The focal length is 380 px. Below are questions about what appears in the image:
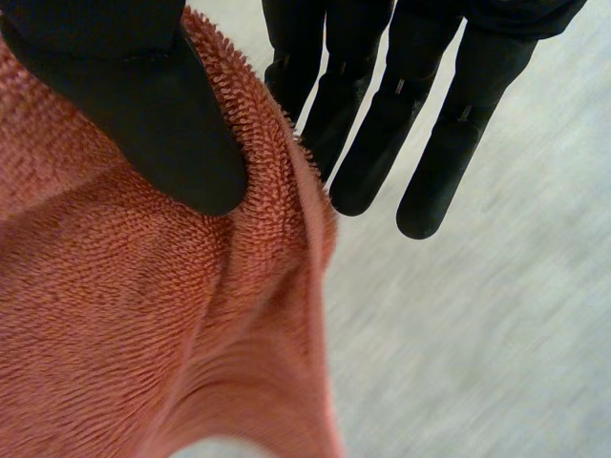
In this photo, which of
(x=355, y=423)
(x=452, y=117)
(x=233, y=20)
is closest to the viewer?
(x=452, y=117)

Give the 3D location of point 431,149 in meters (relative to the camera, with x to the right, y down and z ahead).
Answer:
(0.042, -0.025, 0.120)

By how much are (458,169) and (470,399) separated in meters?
0.417

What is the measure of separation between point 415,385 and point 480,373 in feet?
0.258

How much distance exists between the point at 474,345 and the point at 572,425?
134 mm

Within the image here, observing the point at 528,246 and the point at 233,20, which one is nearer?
the point at 528,246

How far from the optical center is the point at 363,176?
0.131m

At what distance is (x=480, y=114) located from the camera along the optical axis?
11.5 cm

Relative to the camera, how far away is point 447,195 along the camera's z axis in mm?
120

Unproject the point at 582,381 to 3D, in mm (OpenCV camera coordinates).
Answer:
(329, 182, 436)

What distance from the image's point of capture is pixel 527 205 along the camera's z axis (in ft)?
1.568

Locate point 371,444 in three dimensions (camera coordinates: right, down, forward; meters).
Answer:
(0.081, 0.253, 0.433)

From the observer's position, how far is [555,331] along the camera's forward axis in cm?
44.8

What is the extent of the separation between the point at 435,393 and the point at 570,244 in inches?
9.84

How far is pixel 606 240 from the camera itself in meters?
0.462

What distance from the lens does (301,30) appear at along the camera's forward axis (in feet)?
0.401

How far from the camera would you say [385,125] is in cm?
12.9

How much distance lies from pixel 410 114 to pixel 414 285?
37.1 centimetres

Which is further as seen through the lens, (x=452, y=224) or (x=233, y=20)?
(x=233, y=20)

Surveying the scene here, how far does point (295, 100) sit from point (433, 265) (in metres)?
0.389

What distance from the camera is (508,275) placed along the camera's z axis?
0.464m

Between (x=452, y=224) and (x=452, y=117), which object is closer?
(x=452, y=117)

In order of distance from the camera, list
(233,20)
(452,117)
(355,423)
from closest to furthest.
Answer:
(452,117), (355,423), (233,20)
